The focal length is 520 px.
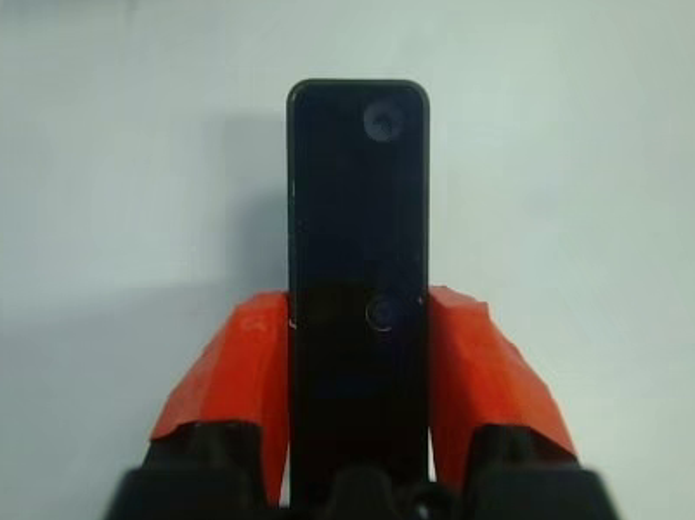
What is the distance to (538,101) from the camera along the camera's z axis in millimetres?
147

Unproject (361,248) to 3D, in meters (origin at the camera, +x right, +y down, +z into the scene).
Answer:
(0.003, -0.002, 0.106)

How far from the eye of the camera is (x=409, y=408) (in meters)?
0.103

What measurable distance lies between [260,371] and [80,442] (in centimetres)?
6.3

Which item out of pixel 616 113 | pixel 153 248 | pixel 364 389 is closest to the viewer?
pixel 364 389

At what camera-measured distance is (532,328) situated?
5.49 inches

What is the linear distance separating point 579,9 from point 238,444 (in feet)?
0.482

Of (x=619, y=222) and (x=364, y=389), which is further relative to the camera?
(x=619, y=222)

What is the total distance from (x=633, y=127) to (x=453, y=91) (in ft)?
0.174

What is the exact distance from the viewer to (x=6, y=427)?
0.115 m

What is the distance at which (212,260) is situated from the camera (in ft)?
0.420

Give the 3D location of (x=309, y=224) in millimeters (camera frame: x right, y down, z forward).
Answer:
(-8, -7, 106)

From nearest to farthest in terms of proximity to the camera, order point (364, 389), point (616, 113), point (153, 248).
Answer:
point (364, 389)
point (153, 248)
point (616, 113)

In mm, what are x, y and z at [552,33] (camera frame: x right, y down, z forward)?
(55, -60, 150)

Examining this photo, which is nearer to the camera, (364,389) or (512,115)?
(364,389)

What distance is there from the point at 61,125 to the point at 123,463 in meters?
0.080

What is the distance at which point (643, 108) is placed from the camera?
152mm

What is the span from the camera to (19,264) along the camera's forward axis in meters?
0.121

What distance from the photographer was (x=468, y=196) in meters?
0.141

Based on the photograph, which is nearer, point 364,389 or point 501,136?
point 364,389

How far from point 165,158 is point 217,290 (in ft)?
0.109

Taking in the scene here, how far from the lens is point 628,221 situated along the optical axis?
148mm

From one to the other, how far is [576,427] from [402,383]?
6.6cm
